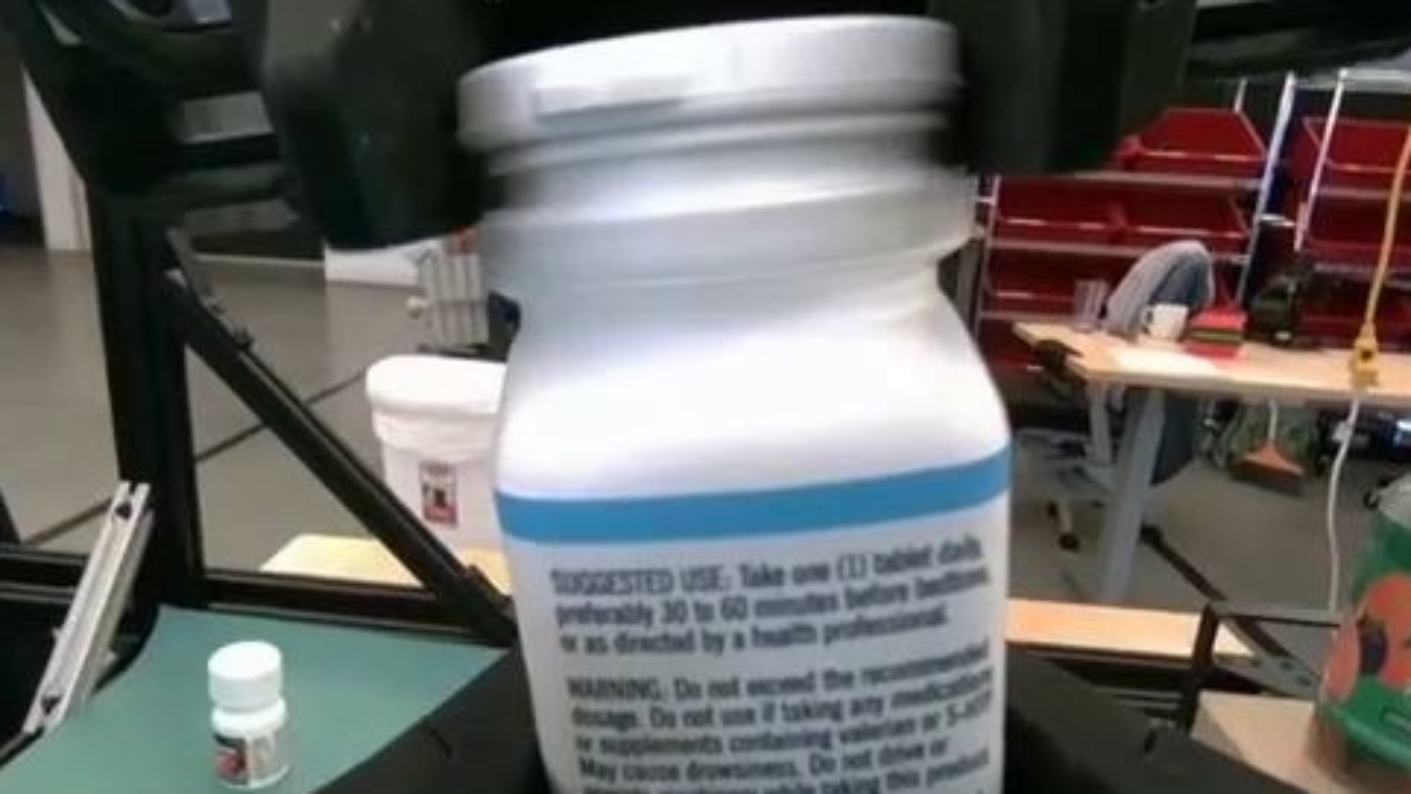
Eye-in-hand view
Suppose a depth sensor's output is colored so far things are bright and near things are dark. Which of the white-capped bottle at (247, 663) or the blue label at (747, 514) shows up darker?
The blue label.
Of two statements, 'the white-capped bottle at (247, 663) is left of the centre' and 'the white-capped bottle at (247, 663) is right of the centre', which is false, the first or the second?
The second.
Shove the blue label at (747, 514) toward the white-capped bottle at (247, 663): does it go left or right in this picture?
Left.
